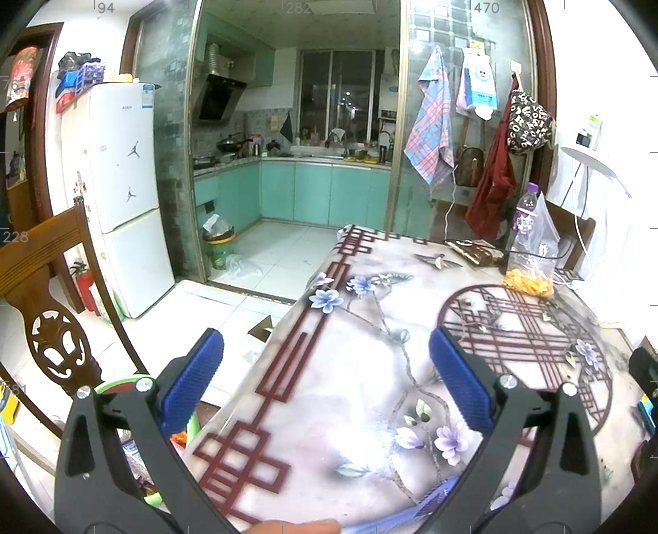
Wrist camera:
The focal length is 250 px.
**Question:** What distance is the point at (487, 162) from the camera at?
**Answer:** 0.87 metres

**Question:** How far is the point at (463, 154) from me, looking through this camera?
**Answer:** 0.91 metres

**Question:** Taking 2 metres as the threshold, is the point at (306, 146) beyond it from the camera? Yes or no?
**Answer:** yes

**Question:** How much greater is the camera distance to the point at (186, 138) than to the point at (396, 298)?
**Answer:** 0.79 metres

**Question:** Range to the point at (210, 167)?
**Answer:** 1.84 metres

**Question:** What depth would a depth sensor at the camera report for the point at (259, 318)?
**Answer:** 1.43 metres

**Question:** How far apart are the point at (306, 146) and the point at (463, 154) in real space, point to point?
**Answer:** 2.37 metres

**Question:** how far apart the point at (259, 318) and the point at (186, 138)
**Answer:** 1.19 metres

